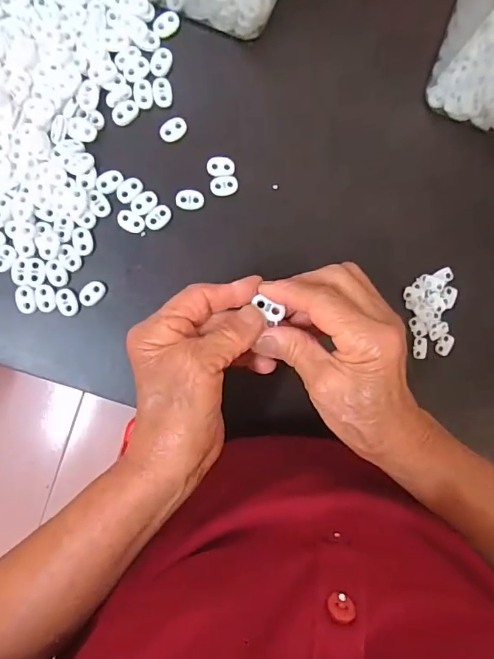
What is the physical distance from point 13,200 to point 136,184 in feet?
0.32

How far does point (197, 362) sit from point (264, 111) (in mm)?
246

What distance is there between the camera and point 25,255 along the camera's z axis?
36.7cm

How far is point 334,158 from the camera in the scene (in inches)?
15.59

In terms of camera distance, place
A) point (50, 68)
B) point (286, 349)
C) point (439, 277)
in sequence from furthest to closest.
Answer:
point (439, 277) → point (50, 68) → point (286, 349)

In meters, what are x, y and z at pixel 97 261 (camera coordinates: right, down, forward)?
(-0.123, -0.056, 0.376)

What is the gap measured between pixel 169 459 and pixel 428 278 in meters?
0.28

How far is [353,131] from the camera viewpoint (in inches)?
15.47

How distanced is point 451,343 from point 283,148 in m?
0.22

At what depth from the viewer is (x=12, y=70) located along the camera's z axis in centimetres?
34.3

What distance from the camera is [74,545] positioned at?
0.25 m

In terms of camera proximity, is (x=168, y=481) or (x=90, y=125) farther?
(x=90, y=125)

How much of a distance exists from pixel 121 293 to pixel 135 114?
146 millimetres

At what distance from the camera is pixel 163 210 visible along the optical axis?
37.6 centimetres

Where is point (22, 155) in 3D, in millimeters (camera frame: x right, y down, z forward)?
(-175, -135, 355)

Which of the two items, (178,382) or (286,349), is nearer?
(178,382)

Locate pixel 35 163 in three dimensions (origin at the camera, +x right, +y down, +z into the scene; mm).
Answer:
(-166, -130, 358)

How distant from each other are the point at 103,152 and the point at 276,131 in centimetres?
14.4

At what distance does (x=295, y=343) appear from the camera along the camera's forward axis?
0.28m

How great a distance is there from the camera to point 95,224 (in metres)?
0.37

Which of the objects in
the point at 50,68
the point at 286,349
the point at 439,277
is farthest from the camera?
the point at 439,277

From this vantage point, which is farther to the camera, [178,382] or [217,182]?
[217,182]

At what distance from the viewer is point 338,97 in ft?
1.27
